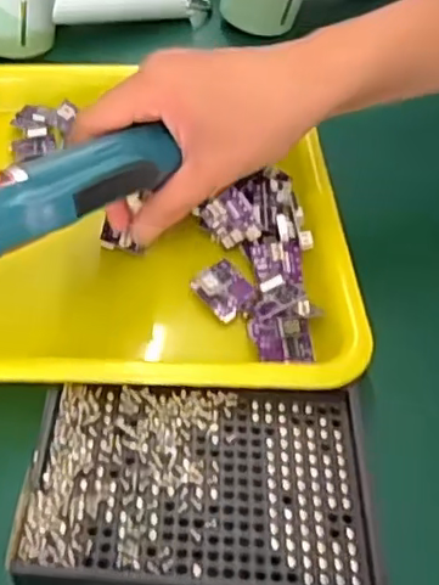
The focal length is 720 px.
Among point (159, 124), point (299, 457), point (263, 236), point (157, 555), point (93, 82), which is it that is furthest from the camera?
point (93, 82)

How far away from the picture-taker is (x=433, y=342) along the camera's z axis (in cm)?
45.2

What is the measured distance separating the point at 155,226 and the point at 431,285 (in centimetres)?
18.2

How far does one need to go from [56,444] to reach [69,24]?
1.167 feet

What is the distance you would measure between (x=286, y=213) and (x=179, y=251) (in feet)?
0.207

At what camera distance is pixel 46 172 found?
12.44 inches

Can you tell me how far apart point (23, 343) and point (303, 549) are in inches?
6.46

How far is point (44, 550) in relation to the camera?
28.6 centimetres

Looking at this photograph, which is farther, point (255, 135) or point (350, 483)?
point (255, 135)

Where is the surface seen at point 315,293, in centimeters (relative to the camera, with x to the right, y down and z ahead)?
(4.9, 0.0, 37.7)

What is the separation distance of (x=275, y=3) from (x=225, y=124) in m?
0.239

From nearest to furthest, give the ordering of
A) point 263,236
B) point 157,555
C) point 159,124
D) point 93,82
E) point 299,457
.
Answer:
1. point 157,555
2. point 299,457
3. point 159,124
4. point 263,236
5. point 93,82

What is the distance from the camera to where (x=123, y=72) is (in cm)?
47.7

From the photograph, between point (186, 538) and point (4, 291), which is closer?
point (186, 538)

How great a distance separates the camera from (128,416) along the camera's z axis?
1.071 ft

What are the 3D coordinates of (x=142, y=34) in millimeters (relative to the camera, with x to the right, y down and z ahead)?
(-62, -210, 561)

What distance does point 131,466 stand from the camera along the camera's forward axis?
1.022 feet

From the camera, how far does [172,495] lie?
0.305 meters

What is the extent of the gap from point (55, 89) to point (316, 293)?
0.775ft

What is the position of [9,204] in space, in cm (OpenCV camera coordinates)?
(-9.0, -3.7, 30.0)

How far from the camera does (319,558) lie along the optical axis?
0.296 metres

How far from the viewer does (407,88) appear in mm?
375

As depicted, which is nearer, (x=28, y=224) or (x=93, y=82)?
(x=28, y=224)
